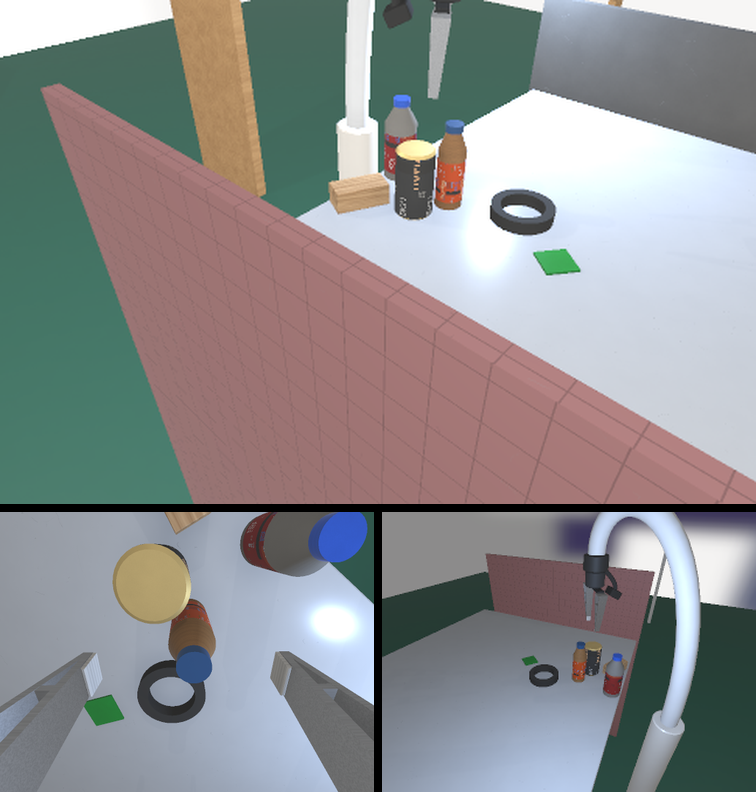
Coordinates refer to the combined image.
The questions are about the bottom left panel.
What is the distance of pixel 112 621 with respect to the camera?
0.32m

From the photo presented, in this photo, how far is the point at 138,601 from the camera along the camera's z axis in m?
0.19

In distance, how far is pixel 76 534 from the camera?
0.893 ft

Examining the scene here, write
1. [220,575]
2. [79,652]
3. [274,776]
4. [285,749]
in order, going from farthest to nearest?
[274,776] > [285,749] > [79,652] > [220,575]

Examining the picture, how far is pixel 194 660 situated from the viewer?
0.18 metres

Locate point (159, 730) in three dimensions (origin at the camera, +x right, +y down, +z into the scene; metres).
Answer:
(-0.052, 0.148, 0.415)

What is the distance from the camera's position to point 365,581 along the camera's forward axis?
1.16 metres

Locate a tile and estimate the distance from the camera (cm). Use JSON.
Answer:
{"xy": [104, 710], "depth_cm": 38.7}

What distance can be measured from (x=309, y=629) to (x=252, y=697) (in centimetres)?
14.3

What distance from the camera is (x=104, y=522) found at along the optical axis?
26.7cm

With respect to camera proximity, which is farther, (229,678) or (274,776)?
(274,776)

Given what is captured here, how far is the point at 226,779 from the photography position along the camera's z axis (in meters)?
0.48

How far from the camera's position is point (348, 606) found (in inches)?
12.46

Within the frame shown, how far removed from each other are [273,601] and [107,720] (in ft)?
1.11

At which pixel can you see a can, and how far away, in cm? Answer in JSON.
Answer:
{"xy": [152, 583], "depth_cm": 18.1}

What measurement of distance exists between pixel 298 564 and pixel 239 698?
25.8 centimetres

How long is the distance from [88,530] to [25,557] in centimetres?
9.1

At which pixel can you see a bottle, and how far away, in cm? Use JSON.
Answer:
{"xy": [192, 642], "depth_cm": 19.3}

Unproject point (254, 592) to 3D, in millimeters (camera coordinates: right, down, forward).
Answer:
(94, -83, 306)

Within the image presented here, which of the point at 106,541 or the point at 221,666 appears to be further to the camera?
the point at 221,666
